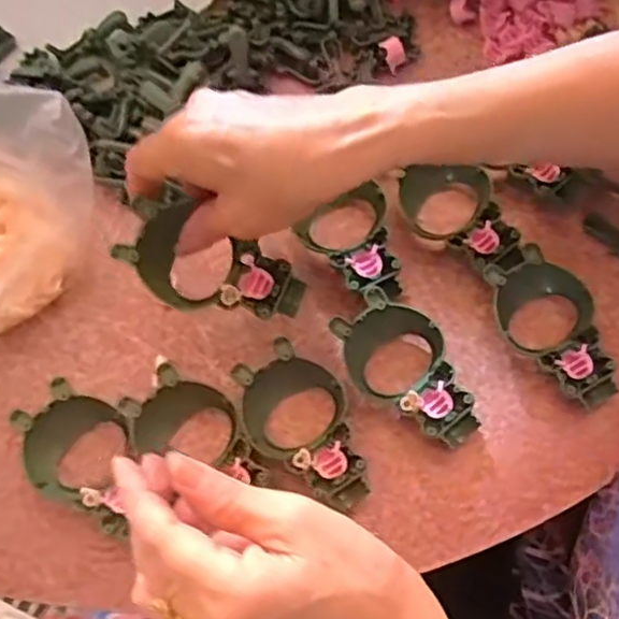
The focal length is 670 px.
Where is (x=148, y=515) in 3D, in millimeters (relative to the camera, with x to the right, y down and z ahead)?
(-63, 83, 274)

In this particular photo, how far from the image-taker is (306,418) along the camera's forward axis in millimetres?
412

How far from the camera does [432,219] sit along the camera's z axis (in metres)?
0.44

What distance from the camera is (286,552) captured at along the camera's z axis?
0.27 metres

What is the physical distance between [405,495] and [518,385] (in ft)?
0.32

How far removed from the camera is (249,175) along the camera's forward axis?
329mm

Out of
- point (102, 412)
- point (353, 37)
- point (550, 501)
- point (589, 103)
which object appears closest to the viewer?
point (589, 103)

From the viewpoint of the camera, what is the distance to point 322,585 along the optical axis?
26.0 cm

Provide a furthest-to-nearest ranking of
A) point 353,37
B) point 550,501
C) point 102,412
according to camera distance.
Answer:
point 353,37
point 102,412
point 550,501

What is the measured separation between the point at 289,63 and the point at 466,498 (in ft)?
1.06

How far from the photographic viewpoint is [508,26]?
1.580 feet

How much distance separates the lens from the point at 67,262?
17.73 inches

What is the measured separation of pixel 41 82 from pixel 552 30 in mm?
356

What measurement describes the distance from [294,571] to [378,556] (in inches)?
1.50

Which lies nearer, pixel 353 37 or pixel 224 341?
pixel 224 341

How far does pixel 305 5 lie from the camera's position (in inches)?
19.50

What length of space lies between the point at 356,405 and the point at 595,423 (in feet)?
0.48

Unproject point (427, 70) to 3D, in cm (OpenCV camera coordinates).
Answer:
(8.8, -17.1, 49.3)

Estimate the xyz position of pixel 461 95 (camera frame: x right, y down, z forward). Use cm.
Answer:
(7.3, -10.0, 31.7)

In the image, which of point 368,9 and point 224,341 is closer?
point 224,341

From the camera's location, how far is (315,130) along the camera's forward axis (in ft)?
1.04

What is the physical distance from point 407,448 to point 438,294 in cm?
10.2

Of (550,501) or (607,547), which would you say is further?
(550,501)
